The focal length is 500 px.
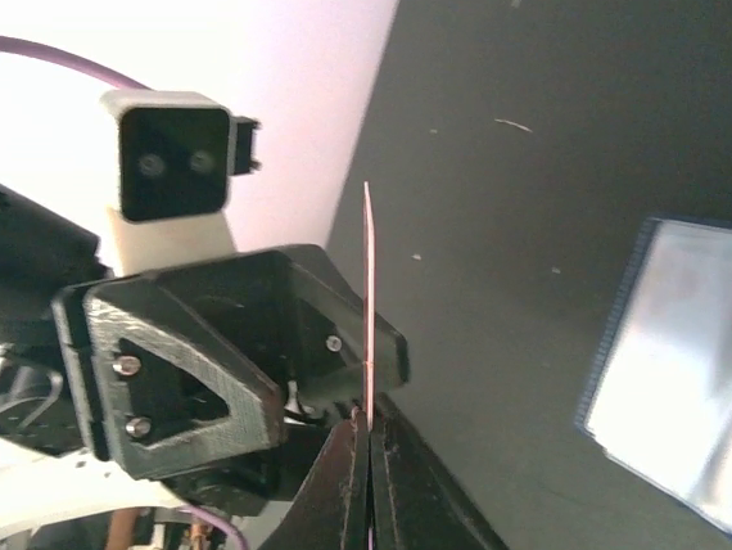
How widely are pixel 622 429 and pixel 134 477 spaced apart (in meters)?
0.18

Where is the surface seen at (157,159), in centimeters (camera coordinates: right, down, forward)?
(-7.3, -4.0, 17.3)

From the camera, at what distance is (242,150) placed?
196 mm

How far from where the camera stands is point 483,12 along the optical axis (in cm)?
40.2

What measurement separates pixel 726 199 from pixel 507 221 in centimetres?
13.1

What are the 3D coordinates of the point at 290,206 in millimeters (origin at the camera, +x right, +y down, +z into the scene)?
(-103, -94, 686)

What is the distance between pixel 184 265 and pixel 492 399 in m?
0.19

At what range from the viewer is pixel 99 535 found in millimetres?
1222

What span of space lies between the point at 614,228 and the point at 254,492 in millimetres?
300

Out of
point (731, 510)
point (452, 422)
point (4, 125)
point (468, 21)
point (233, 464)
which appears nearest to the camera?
point (731, 510)

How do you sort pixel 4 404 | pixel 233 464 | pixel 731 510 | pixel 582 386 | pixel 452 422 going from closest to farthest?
pixel 731 510, pixel 582 386, pixel 4 404, pixel 452 422, pixel 233 464

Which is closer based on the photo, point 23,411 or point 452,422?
point 23,411

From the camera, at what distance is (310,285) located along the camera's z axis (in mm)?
184

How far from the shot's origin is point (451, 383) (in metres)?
0.33

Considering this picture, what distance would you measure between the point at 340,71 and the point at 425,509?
0.67 m

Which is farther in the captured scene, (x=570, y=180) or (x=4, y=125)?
(x=4, y=125)

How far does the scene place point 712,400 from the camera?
0.17 m

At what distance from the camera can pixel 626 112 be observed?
24.8 cm

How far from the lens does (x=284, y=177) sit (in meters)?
0.68

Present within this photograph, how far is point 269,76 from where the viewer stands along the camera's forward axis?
63.8 centimetres

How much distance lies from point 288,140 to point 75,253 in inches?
18.44

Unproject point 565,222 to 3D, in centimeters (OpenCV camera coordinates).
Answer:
(10.6, -2.8, 26.9)

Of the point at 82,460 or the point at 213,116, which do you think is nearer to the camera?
the point at 213,116
